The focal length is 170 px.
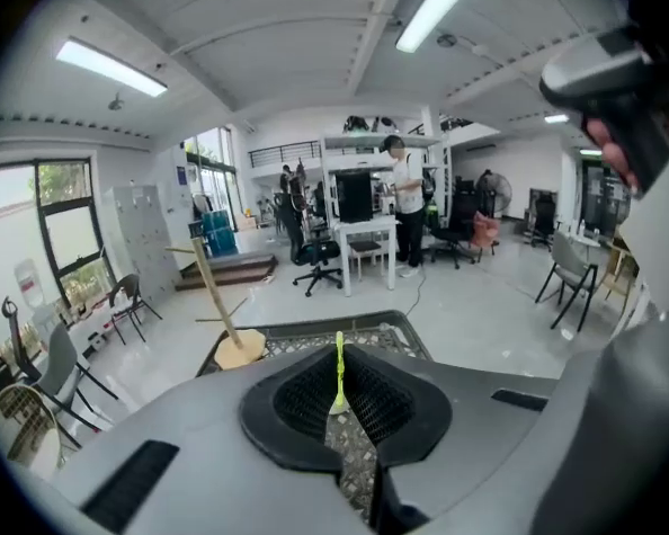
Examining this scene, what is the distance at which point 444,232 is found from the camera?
2.18 m

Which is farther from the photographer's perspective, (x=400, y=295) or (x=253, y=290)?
(x=253, y=290)

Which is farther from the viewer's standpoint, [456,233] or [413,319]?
[456,233]

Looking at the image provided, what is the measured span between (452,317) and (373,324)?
4.171 ft

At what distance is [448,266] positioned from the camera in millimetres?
2207

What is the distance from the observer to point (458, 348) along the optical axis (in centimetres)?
104.1

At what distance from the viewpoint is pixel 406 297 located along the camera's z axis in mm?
1710

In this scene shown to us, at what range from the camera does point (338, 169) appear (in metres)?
2.11

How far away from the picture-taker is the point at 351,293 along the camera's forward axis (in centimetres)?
191.5

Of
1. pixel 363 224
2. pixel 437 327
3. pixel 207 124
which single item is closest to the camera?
pixel 437 327

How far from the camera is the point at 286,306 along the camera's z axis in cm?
179.2

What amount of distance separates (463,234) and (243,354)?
2683 millimetres

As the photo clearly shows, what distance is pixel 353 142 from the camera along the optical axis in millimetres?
2105

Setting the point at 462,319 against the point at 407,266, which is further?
the point at 407,266

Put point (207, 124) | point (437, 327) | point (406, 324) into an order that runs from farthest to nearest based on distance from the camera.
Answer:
1. point (207, 124)
2. point (437, 327)
3. point (406, 324)

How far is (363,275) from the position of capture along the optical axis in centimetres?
226.7

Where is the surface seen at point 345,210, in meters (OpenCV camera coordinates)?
(0.106, -0.569, 1.626)

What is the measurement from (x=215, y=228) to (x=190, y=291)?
1593 mm

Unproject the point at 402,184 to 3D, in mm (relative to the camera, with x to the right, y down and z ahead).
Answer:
(742, -904, 1661)

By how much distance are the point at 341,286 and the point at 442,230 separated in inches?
68.25

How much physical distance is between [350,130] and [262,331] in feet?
8.90

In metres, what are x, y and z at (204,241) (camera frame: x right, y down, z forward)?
(-3.105, -0.598, 3.462)

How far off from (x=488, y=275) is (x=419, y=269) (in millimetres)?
969
